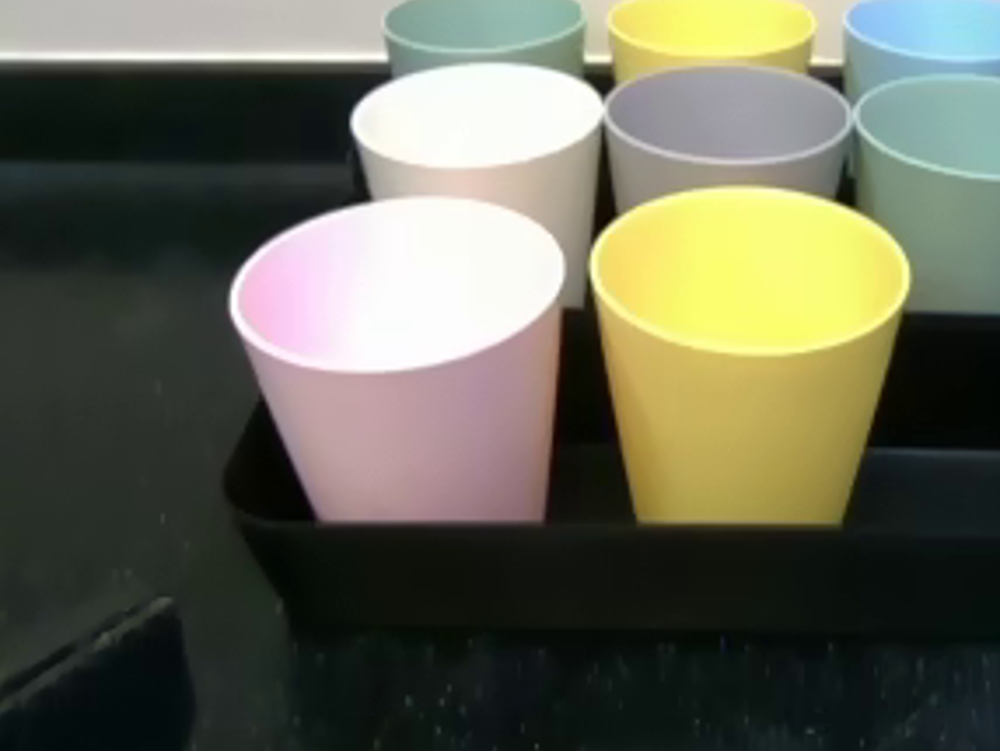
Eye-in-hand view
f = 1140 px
Q: If the arm reached for the image centre instead of the yellow cup at 750,277, which way would it be off from the yellow cup at 750,277, right or left?
A: Left.
Q: Turn the photo upside down with a half-turn. Is the yellow cup at 750,277 then to the left or right of the pink cup at 393,302?
A: Left.
